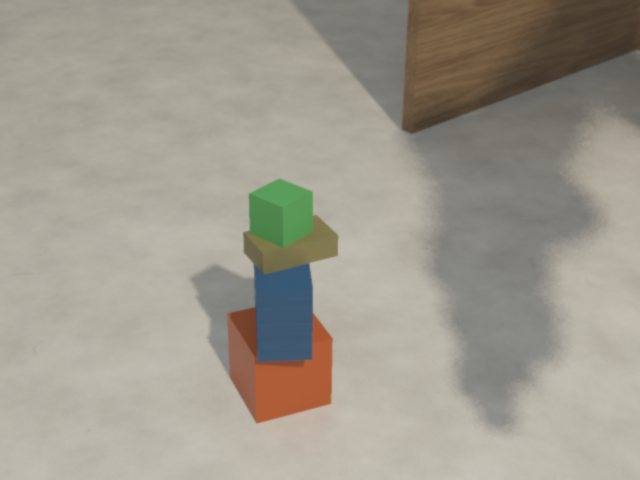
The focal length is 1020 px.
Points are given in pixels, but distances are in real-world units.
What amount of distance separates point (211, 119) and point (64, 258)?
28.9 centimetres

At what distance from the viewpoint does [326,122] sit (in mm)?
1017

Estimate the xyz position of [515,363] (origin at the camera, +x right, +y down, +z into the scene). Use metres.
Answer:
(0.128, 0.081, 0.669)

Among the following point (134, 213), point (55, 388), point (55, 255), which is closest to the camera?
point (55, 388)

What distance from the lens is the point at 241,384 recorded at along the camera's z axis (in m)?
0.629

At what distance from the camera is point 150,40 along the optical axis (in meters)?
1.231

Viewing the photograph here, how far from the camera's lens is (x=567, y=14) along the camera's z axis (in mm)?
1087

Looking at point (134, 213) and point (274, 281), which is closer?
point (274, 281)

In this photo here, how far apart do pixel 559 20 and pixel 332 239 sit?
600mm

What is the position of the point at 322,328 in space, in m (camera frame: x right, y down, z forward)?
(0.002, 0.053, 0.615)

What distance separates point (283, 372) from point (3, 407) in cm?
17.5

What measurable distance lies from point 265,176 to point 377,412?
1.110 ft

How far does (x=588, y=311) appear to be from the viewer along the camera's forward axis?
72.4 cm

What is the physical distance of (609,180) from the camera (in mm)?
909

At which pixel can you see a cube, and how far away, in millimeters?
[281,212], 563 millimeters

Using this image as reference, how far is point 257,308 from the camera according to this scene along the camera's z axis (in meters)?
0.567

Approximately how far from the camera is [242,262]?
0.778 metres

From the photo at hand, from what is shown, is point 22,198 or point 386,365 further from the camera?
point 22,198
